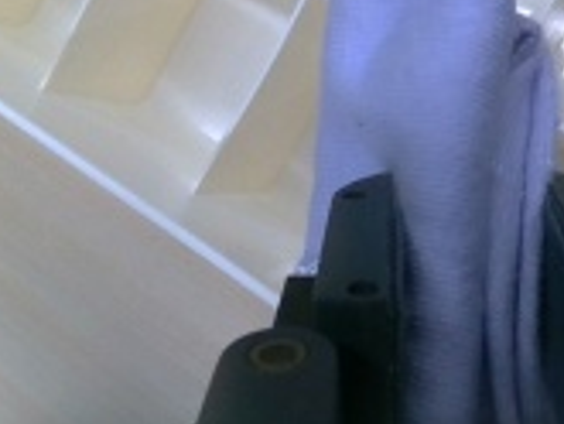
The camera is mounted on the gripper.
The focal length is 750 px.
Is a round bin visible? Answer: no
Are the camera and the spot at pixel <538, 111> less than 7cm apart? Answer: no
Depth estimate for the spot at pixel <11, 398>, please. Tell me briefly. Answer: It's roughly 29.0cm from the lens.
How much distance separates the camera from the folded pale lilac cloth near <439, 124>? Tell me briefly. Answer: It's about 9.3cm away.
